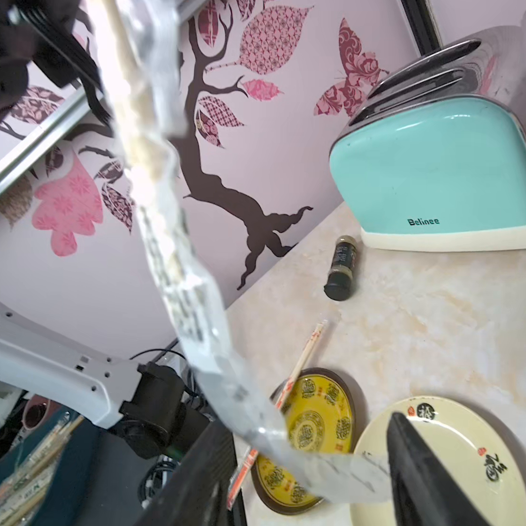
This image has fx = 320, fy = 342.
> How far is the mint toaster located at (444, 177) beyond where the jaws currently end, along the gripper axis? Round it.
Moving straight along its axis, the tool tip reaches the level of the mint toaster located at (444, 177) after 30 centimetres.
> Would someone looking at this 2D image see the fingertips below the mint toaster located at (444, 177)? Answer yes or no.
Yes.
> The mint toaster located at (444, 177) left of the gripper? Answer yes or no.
No.
